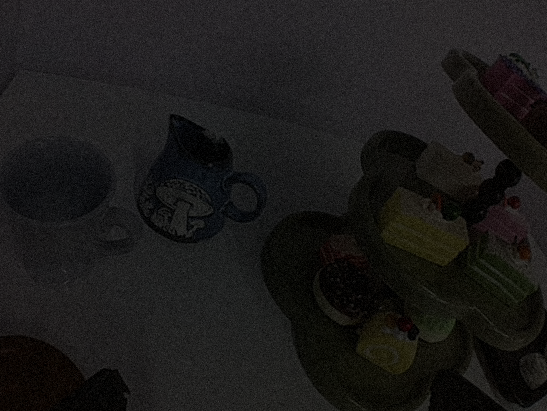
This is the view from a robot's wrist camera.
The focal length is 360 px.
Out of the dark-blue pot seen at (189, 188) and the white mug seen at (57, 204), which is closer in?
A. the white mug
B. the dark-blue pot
A.
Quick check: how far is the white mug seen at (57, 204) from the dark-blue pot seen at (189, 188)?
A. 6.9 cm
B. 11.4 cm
B.
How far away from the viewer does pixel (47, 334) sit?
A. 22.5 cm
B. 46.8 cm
A.
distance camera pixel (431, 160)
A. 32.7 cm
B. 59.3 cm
A.
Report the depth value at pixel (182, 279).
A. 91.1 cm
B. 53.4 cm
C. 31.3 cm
C.
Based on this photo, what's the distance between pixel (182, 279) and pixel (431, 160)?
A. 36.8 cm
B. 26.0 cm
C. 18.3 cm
B.
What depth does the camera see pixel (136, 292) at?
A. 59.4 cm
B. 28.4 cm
B.
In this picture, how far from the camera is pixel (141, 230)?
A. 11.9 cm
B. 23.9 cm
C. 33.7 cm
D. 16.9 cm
B.
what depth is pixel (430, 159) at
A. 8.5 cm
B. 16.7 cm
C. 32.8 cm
C.
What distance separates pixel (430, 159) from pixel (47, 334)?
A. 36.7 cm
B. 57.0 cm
A.
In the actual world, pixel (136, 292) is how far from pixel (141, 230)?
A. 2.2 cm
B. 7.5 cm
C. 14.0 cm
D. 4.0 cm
B.
